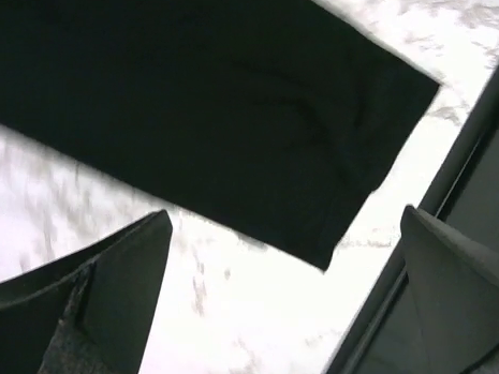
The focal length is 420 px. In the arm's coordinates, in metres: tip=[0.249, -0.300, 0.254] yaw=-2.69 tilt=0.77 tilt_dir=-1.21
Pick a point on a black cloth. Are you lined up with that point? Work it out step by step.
Black cloth: at (105, 32)
Going straight down, the gripper lands at: (263, 155)
Gap right in the image: about -0.133 m
Gap up in the image: about 0.108 m
Image right, in the arm's axes = (cos(yaw), sin(yaw)) = (cos(-2.69), sin(-2.69)) = (-0.900, -0.436)
Image up, in the arm's axes = (-sin(yaw), cos(yaw)) = (0.436, -0.900)
Move = gap right * image right + gap up * image up = -0.133 * (-0.900, -0.436) + 0.108 * (0.436, -0.900) = (0.167, -0.039) m
New position = tip + move = (0.249, -0.300) + (0.167, -0.039) = (0.416, -0.339) m
Length of the move = sqrt(0.167^2 + (-0.039)^2) = 0.171 m
Lined up (within 0.02 m)? 0.171 >= 0.02, so no
